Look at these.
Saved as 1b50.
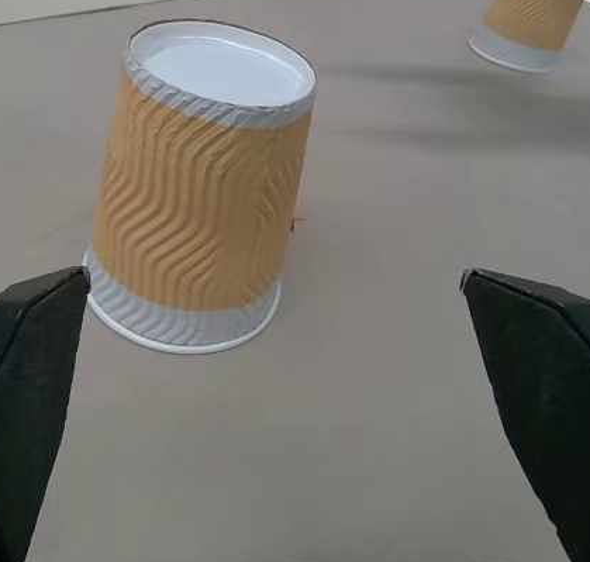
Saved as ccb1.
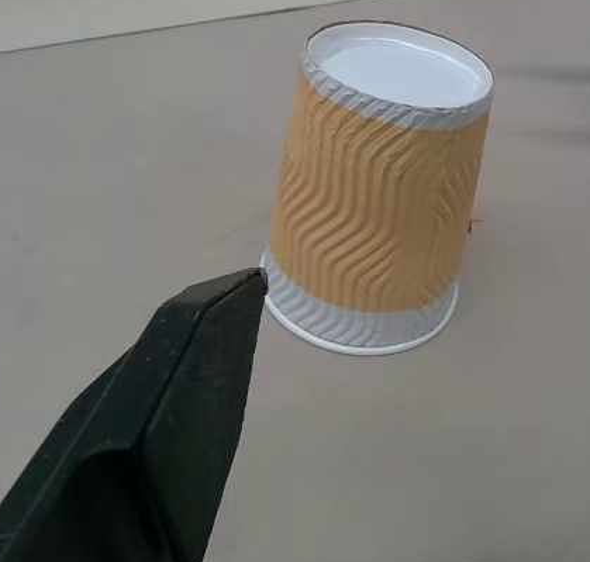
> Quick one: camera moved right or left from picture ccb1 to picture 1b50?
right
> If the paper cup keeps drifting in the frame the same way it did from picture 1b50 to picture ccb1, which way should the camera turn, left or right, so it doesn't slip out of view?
right
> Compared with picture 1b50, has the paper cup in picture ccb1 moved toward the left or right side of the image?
right
